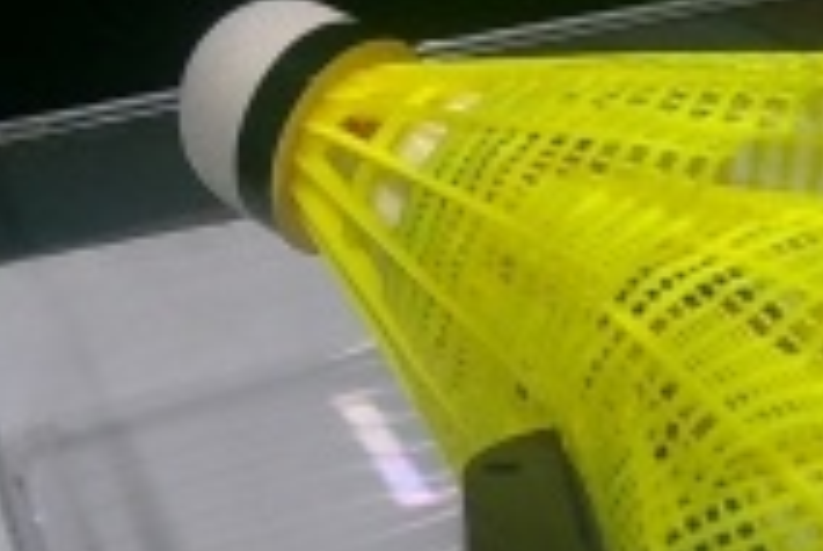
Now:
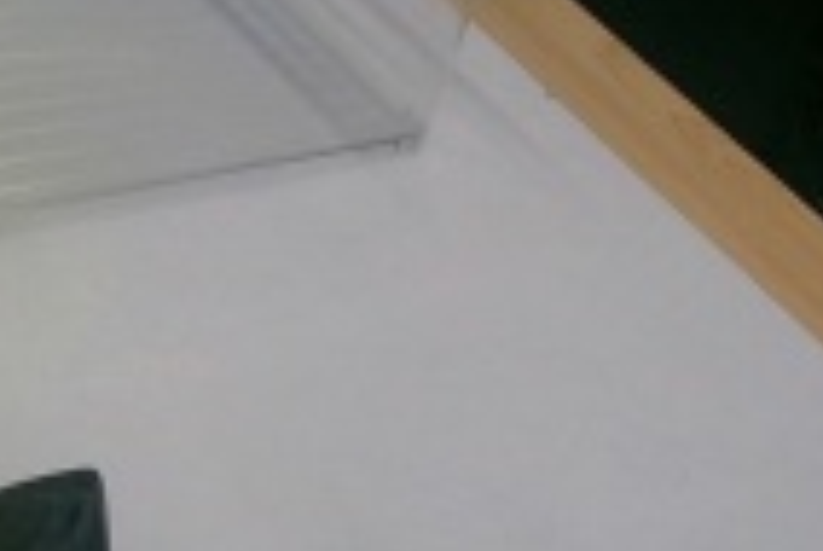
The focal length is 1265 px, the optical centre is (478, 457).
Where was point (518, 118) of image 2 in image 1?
out of view
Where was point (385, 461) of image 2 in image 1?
out of view
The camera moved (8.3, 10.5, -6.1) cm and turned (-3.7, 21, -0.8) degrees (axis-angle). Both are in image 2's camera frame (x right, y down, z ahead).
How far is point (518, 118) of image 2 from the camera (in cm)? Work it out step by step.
Match in image 1: out of view, so can't triangulate
Depth by eye ≈ 42.1 cm
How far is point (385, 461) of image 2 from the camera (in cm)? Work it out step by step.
Match in image 1: out of view, so can't triangulate
Depth by eye ≈ 29.5 cm
